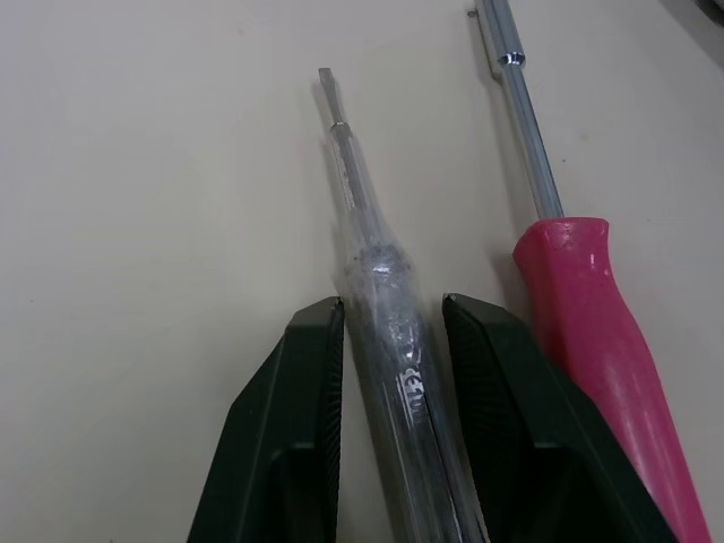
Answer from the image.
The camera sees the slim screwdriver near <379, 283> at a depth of 96 mm.
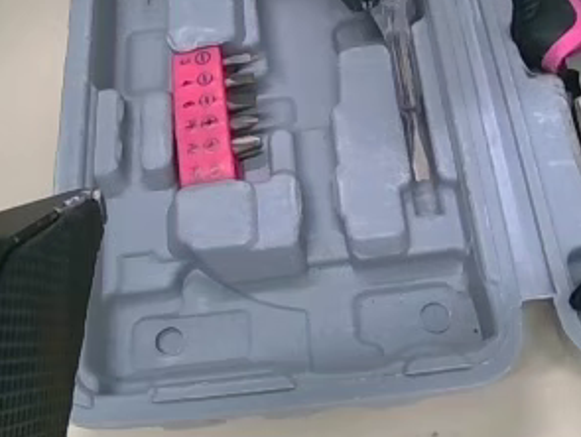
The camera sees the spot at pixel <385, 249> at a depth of 205 mm.
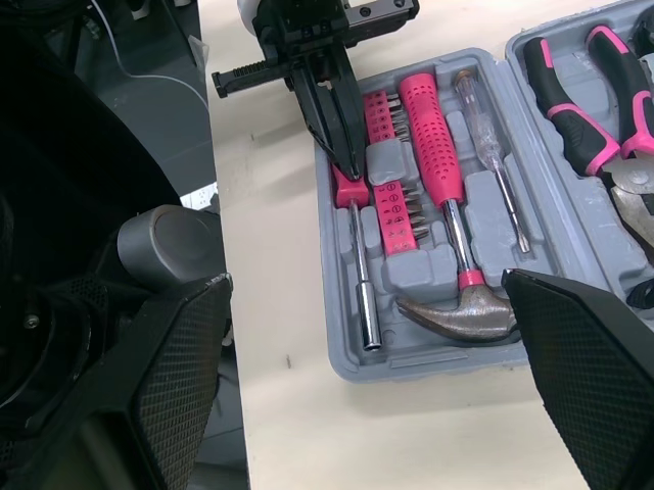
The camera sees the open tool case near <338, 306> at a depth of 205 mm.
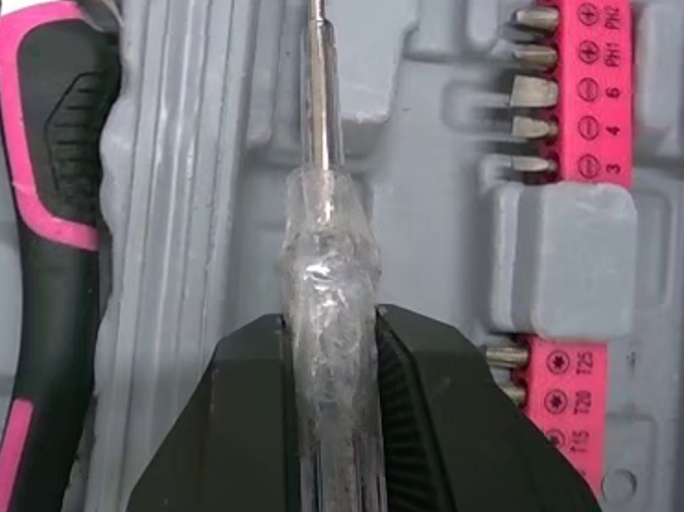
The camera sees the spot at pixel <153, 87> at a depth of 123 mm.
